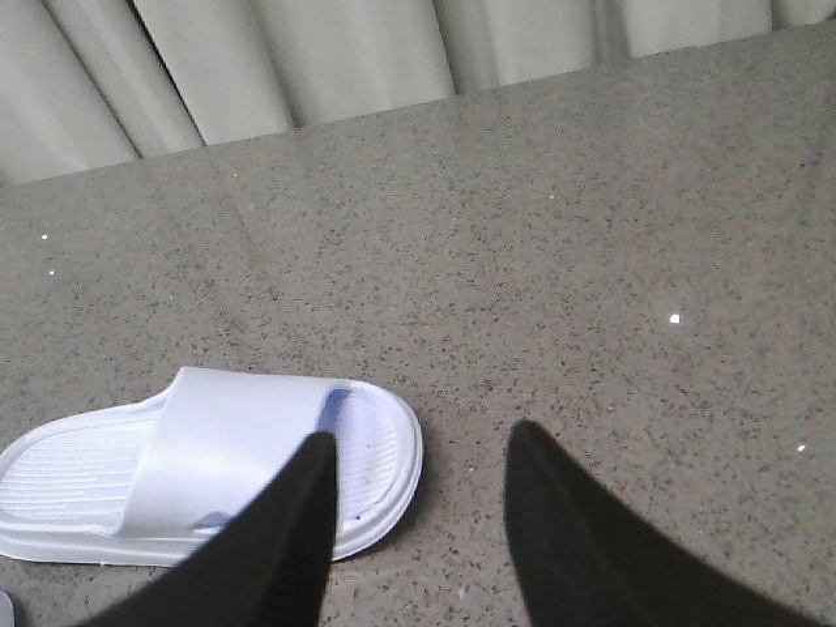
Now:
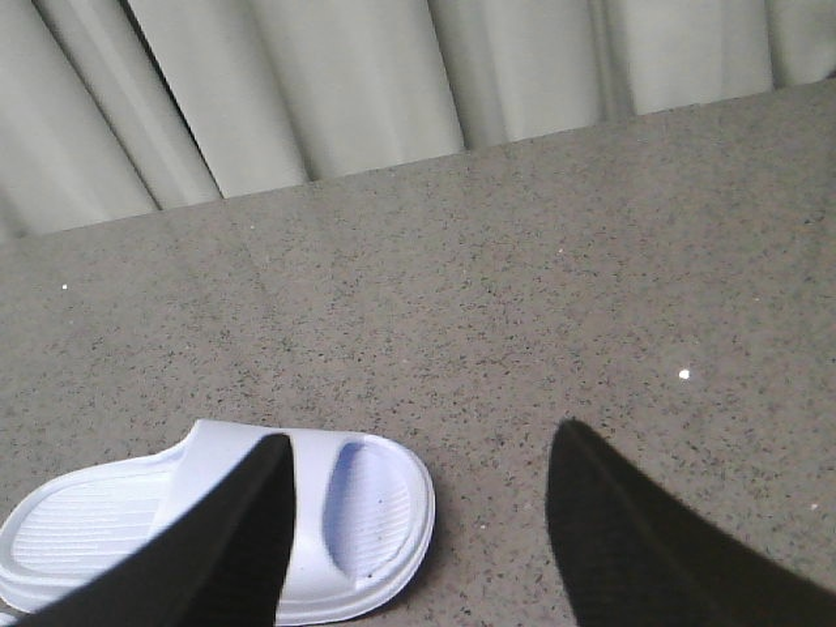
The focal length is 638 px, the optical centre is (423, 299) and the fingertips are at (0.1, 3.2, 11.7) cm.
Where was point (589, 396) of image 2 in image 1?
[579, 342]
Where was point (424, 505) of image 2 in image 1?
[412, 449]
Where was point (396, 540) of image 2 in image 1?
[384, 483]
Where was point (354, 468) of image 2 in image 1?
[342, 413]
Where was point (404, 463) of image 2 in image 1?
[392, 408]
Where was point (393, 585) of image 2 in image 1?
[381, 527]
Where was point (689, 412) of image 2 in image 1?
[678, 356]
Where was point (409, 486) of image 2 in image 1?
[397, 431]
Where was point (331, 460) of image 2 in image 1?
[318, 406]
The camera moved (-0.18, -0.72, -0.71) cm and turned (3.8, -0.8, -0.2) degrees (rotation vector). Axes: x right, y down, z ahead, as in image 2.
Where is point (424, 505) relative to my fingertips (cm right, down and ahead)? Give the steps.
Same point in image 1: (412, 449)
Lens distortion: small
Without the rotation = (412, 449) rotated by (-3.8, 0.8, 0.2) degrees = (420, 494)
Disparity in y = 494 - 505 = -11 px
Pixels from centre = 494 - 299 = 195 px
Depth = (focal length · move down - pixels from centre · move ahead) / disparity = (638 · (-0.72) - 195 · (-0.71)) / (-11) = (-459.36 - (-138.45)) / (-11) = -320.91 / (-11) = 29.2 cm
Right of the camera = (x - centre x) · depth / focal length = (424 - 423) · 29.2 / 638 = 0.0 cm
Down from the camera = (y - centre y) · depth / focal length = (505 - 299) · 29.2 / 638 = 9.4 cm
From the fingertips = (right, down, depth) - fingertips = (0.0, 9.4, 29.2) - (0.1, 3.2, 11.7) = (-0.1, 6.2, 17.5) cm
Would the fingertips close on that exact spot? no
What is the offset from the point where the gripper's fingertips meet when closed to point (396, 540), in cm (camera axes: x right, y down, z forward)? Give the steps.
Same point in image 1: (384, 483)
Lens distortion: small, but the parallax is too slight for a reliable depth
Depth ≈ 29.2 cm
Right of the camera = (x - centre x) · depth / focal length = (396 - 423) · 29.2 / 638 = -1.2 cm
Down from the camera = (y - centre y) · depth / focal length = (540 - 299) · 29.2 / 638 = 11.0 cm
From the fingertips = (right, down, depth) - fingertips = (-1.2, 11.0, 29.2) - (0.1, 3.2, 11.7) = (-1.3, 7.8, 17.5) cm
Would the fingertips close on that exact spot? no
